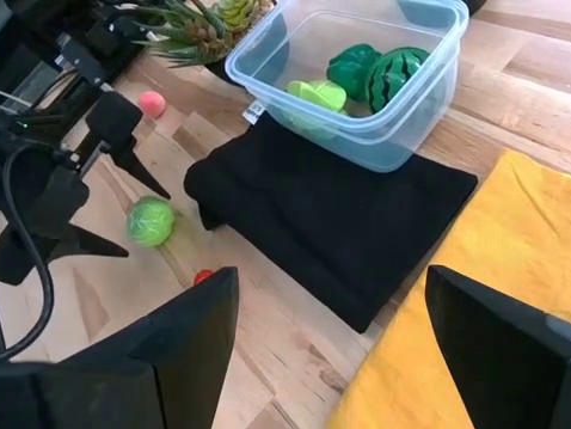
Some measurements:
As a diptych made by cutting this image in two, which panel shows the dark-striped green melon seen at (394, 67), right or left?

right

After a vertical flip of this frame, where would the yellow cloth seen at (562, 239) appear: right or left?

right

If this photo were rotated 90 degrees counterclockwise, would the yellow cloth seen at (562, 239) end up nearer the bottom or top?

top

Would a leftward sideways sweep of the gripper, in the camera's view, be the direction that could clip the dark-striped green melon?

no

